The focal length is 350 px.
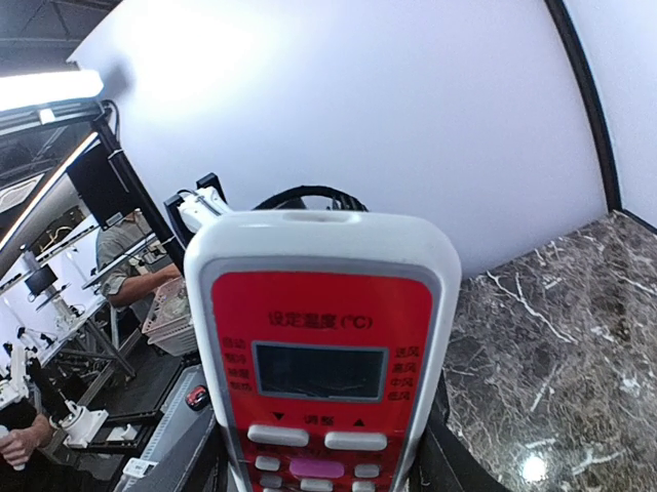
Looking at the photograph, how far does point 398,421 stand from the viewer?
0.078 metres

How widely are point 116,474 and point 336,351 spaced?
92.3 cm

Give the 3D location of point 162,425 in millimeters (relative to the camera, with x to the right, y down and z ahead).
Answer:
(-394, 451, 751)

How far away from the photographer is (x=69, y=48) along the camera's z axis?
2.187 m

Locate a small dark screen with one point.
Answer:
(320, 372)

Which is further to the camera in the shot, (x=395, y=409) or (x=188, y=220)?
(x=188, y=220)

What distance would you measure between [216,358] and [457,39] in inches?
27.87

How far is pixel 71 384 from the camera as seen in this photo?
276.1 centimetres

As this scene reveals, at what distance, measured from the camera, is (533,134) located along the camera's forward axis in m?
0.613

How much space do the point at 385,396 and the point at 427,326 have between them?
21mm

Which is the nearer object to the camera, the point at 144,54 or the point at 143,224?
the point at 144,54

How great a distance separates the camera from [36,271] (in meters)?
2.664

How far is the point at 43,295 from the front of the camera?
8.680 ft

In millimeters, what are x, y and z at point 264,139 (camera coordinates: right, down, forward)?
(-112, -220, 693)

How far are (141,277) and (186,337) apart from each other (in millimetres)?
251

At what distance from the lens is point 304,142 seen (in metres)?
0.687

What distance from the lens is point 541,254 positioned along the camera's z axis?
63.3 centimetres

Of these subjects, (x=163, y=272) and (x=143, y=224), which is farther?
(x=163, y=272)
